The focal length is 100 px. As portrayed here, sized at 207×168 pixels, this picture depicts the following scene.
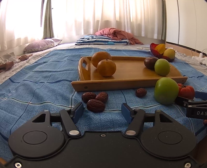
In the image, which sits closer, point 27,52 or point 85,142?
point 85,142

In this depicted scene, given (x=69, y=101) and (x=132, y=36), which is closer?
(x=69, y=101)

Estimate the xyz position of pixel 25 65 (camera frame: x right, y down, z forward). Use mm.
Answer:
(-486, -101, 451)

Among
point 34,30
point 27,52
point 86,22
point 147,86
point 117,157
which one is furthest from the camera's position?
point 86,22

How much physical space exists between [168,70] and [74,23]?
1748mm

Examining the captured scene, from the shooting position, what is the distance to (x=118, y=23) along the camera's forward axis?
1562 millimetres

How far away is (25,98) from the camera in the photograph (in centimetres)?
17.9

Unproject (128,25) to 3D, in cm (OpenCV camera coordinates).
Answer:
(47.1, -103.2, 154.3)

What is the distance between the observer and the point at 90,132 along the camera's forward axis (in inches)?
2.39

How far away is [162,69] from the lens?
28.1 centimetres

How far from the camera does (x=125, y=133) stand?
0.060m

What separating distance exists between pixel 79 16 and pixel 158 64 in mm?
1714

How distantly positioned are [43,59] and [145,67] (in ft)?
1.773

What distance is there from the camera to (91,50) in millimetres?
663

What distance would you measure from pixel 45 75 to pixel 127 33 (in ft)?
4.483

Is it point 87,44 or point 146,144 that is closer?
point 146,144

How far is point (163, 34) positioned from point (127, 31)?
0.814 m

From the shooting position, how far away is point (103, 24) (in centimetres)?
155.0

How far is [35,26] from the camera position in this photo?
113.5 cm

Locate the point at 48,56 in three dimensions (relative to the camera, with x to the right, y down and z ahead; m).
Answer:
(-0.347, -0.162, 0.535)

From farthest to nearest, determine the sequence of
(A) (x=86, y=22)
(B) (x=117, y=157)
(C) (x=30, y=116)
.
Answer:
(A) (x=86, y=22) > (C) (x=30, y=116) > (B) (x=117, y=157)

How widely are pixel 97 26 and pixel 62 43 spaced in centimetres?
71.7

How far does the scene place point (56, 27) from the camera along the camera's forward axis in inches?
57.81
